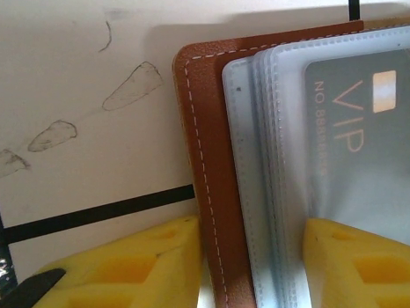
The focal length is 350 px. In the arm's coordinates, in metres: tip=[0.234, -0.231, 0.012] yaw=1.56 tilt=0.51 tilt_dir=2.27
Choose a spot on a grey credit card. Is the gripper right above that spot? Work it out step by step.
Grey credit card: pixel (370, 140)
Going straight down, the gripper lands at: (253, 233)
Error right in the picture ≈ 0.030 m
Error up in the picture ≈ 0.024 m
Picture right, in the arm's axes = (cos(yaw), sin(yaw)) = (cos(1.56), sin(1.56)) = (0.011, 1.000)
Picture up, in the arm's axes = (-sin(yaw), cos(yaw)) = (-1.000, 0.011)
Move = error right × picture right + error up × picture up = 0.030 × (0.011, 1.000) + 0.024 × (-1.000, 0.011) = (-0.024, 0.030) m
Goal = tip + move = (0.234, -0.231) + (-0.024, 0.030) = (0.210, -0.201) m
Distance to move = √((-0.024)² + 0.030²) = 0.038 m
Lined up (within 0.02 m)? 0.038 ≥ 0.02, so no
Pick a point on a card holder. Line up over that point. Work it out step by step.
Card holder: pixel (205, 157)
Going straight down, the gripper lands at: (253, 233)
Error right in the picture ≈ -0.014 m
Error up in the picture ≈ 0.023 m
Picture right, in the arm's axes = (cos(yaw), sin(yaw)) = (cos(1.56), sin(1.56)) = (0.011, 1.000)
Picture up, in the arm's axes = (-sin(yaw), cos(yaw)) = (-1.000, 0.011)
Move = error right × picture right + error up × picture up = -0.014 × (0.011, 1.000) + 0.023 × (-1.000, 0.011) = (-0.023, -0.014) m
Goal = tip + move = (0.234, -0.231) + (-0.023, -0.014) = (0.211, -0.245) m
Distance to move = √((-0.023)² + (-0.014)²) = 0.027 m
Lined up before the move (within 0.02 m)? 0.027 ≥ 0.02, so no
